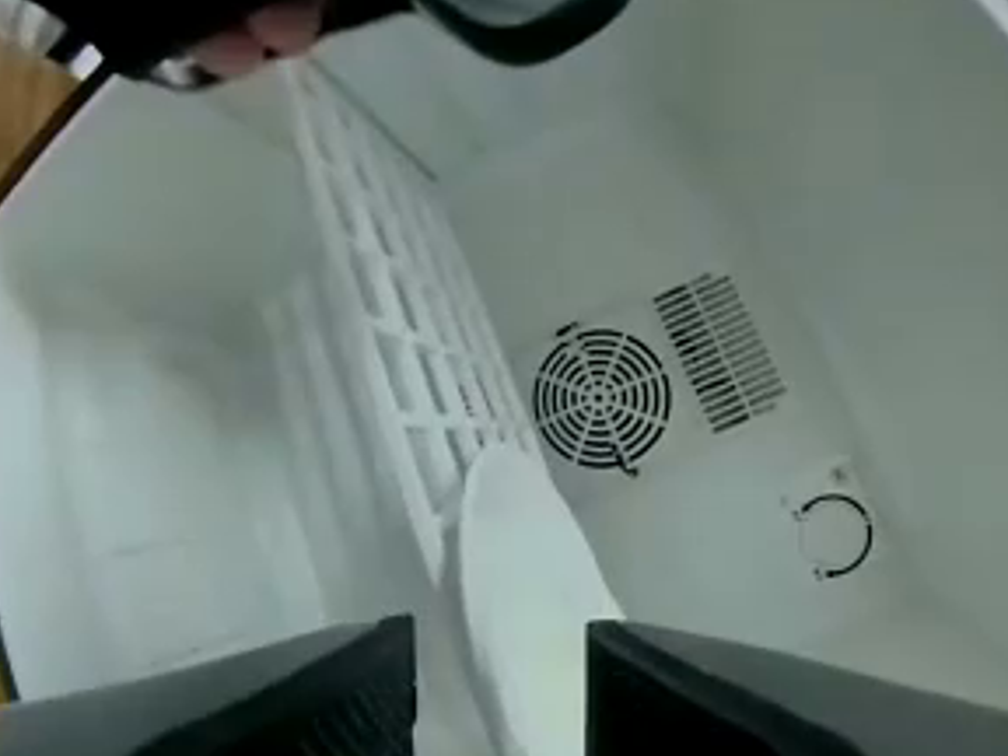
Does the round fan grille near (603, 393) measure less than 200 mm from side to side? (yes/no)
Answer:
yes
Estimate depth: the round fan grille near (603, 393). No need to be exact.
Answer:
31 cm
